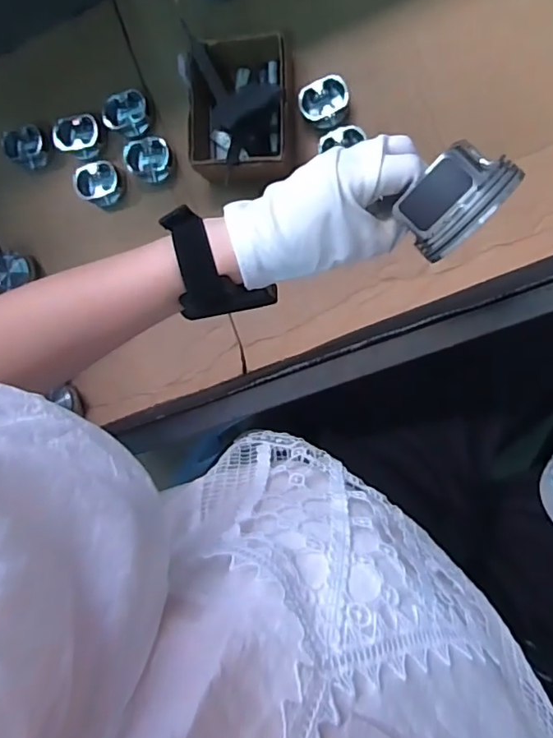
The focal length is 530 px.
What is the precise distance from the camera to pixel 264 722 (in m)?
0.184

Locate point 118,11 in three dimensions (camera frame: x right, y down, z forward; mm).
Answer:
(-272, -616, 874)

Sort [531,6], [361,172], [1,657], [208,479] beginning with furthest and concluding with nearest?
[531,6]
[208,479]
[361,172]
[1,657]

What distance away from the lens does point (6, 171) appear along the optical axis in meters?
0.939

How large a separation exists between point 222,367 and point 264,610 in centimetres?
70.5

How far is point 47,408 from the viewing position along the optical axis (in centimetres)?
23.2

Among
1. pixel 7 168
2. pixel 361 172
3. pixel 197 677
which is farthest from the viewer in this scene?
pixel 7 168

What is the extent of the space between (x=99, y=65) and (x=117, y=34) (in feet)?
0.215

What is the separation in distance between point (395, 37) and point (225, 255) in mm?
715

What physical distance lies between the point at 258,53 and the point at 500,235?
50.0 centimetres

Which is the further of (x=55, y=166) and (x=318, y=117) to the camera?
(x=55, y=166)

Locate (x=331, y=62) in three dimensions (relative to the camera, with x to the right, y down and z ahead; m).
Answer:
(0.090, -0.500, 0.831)

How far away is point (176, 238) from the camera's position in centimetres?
32.8

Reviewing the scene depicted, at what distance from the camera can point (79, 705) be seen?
152 mm

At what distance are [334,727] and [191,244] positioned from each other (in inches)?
9.87

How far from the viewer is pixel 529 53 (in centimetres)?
78.1

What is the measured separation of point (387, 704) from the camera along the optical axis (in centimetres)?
21.6

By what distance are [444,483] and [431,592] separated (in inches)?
9.53

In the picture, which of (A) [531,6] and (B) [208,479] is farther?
(A) [531,6]

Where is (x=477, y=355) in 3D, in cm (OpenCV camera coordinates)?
(20.3, -1.5, 53.1)

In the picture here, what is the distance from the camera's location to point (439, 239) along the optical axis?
1.036 feet

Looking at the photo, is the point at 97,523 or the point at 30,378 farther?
the point at 30,378

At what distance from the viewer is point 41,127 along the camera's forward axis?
893mm
